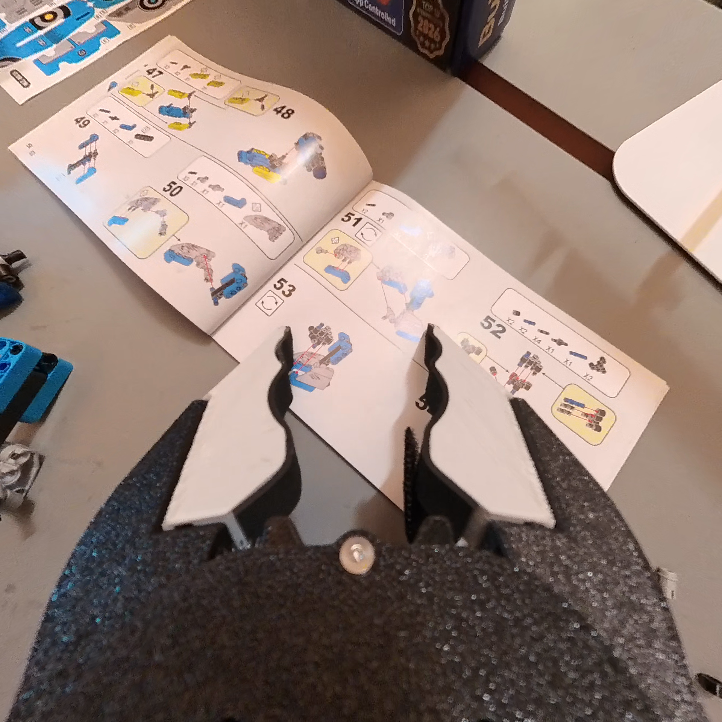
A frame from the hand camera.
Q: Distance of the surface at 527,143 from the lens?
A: Roughly 18.5 centimeters from the viewpoint.
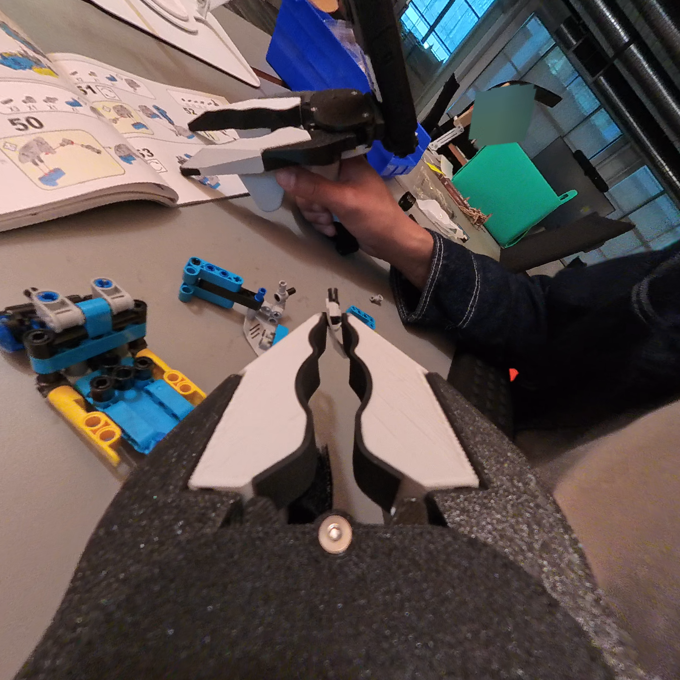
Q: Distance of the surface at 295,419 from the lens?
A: Roughly 7.8 centimeters from the viewpoint.
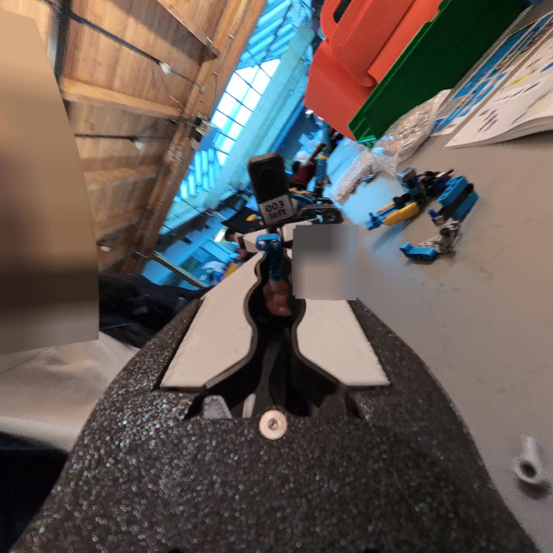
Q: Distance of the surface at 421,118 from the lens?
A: Roughly 35.4 centimeters from the viewpoint.
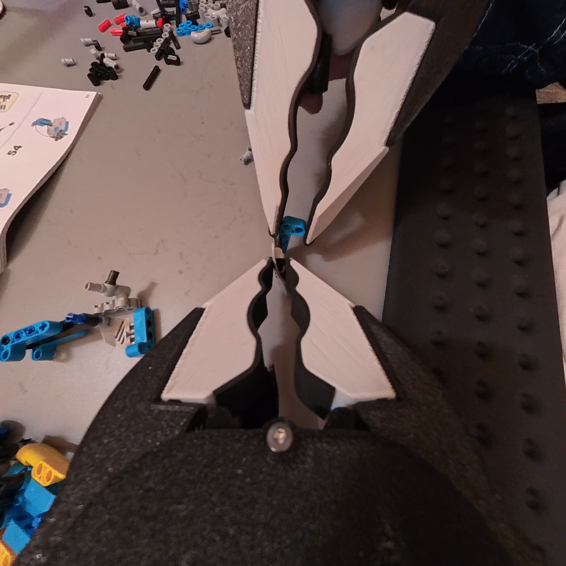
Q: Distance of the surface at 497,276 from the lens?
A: Roughly 14.7 centimeters from the viewpoint.
